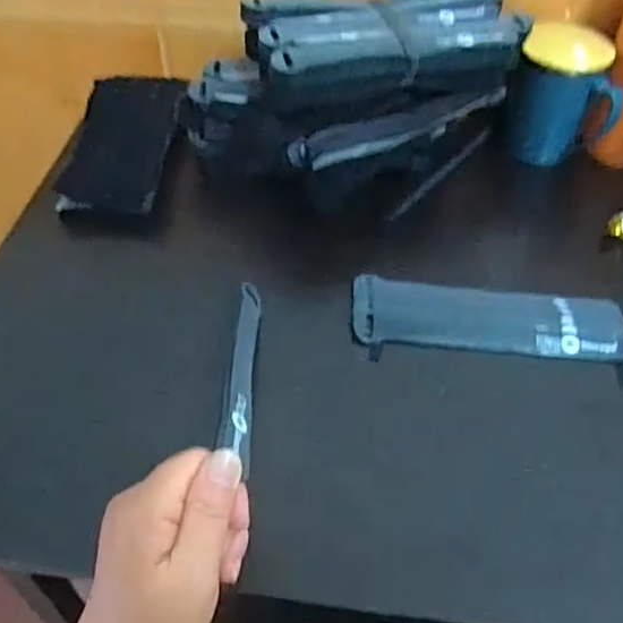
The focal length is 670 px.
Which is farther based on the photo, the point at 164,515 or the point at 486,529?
the point at 486,529

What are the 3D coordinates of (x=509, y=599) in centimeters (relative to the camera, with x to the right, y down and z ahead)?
(14.9, 21.8, 49.9)

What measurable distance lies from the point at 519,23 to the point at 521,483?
1.211ft

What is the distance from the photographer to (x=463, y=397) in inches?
21.17

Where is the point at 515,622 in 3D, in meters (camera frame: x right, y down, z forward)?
(0.153, 0.232, 0.493)

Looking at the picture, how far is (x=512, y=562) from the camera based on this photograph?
1.649 ft

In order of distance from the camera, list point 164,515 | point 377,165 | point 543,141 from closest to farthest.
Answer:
1. point 164,515
2. point 377,165
3. point 543,141

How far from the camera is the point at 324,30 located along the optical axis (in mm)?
532

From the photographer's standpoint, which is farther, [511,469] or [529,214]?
[529,214]

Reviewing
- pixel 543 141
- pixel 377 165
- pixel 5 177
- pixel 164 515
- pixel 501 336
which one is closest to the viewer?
pixel 164 515

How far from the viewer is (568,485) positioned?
0.493 meters

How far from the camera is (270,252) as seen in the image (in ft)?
1.918

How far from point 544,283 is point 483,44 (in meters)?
0.206

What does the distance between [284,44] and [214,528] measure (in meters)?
0.366

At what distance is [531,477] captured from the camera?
505mm

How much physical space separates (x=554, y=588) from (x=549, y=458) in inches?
3.72

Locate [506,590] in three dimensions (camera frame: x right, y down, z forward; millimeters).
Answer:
(148, 211, 500)

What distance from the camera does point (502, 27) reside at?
0.540 meters

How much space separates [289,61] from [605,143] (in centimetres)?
30.3

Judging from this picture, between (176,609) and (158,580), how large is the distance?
1.7cm

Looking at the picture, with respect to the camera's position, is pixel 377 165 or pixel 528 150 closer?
pixel 377 165

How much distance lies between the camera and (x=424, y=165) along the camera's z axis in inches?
23.63

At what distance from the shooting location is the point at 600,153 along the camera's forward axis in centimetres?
61.5
